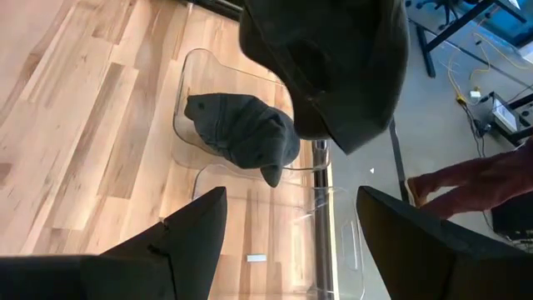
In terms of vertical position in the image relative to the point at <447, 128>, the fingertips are further down.
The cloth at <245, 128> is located 271 mm from the end effector's fingertips.
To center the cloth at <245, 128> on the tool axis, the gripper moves 46 mm left and 47 mm down.
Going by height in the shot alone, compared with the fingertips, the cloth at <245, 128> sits higher.
